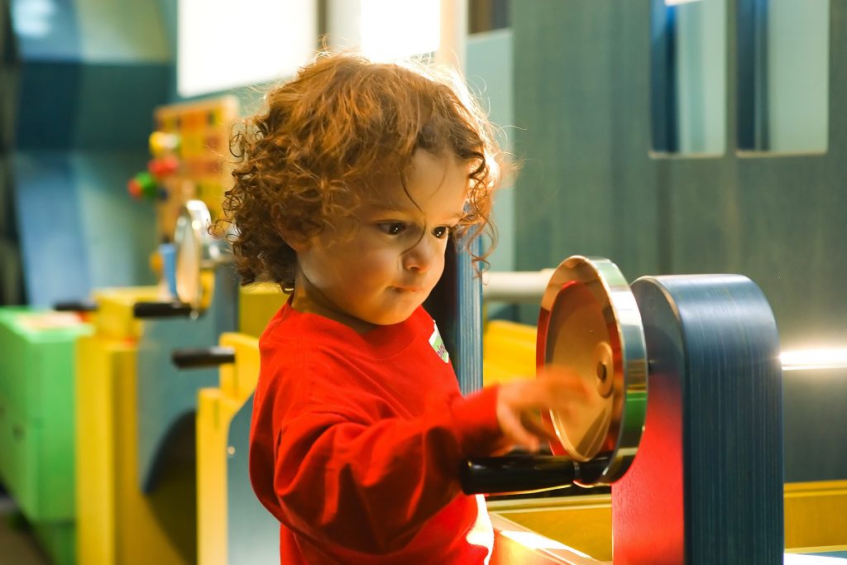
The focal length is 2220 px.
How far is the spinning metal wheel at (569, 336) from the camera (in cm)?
180.1
